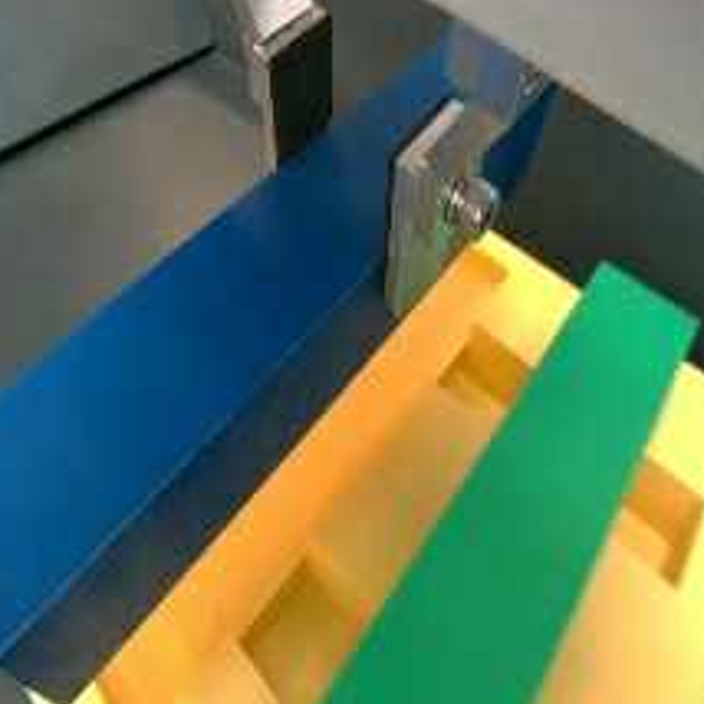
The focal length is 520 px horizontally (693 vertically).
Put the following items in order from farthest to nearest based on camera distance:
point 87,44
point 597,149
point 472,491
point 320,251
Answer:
1. point 87,44
2. point 597,149
3. point 472,491
4. point 320,251

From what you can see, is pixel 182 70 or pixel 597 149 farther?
pixel 182 70

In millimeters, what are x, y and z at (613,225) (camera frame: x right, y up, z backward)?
(144, 53, -289)

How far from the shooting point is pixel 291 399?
0.120 metres

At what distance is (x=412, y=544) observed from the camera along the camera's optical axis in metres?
0.171

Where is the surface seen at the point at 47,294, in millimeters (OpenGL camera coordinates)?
(-177, 25, -287)

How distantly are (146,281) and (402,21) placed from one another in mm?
275

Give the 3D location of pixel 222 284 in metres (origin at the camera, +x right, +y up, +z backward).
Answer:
(-0.030, 0.012, -0.119)

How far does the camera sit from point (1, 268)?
29.5cm

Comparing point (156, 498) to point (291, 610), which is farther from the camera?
point (291, 610)

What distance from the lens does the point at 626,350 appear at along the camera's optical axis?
0.183 m

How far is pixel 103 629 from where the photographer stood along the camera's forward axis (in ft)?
0.335

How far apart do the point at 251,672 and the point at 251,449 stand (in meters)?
0.061

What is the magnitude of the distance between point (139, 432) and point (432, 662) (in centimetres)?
8.0

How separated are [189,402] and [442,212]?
62mm

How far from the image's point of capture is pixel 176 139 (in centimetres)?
37.6

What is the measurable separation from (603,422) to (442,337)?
0.078 metres

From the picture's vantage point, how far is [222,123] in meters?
0.392

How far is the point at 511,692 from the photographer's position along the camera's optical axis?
0.123 m

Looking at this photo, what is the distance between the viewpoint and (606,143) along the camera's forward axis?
0.278m

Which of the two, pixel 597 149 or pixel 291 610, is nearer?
pixel 291 610

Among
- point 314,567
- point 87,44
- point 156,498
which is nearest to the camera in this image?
point 156,498
